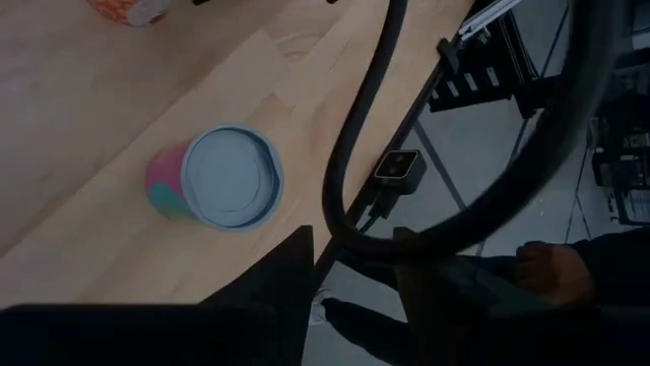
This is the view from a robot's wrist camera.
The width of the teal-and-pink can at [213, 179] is 2.2 inches.
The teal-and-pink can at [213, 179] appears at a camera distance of 7.3 inches.
